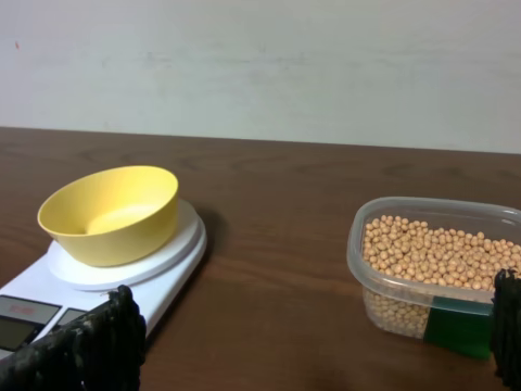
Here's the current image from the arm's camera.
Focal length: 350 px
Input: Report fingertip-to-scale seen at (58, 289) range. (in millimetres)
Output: Approximately 308 millimetres.
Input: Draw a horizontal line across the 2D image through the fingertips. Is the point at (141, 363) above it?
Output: No.
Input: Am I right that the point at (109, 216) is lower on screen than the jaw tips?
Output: No.
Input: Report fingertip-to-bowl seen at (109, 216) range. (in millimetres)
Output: Approximately 338 millimetres.
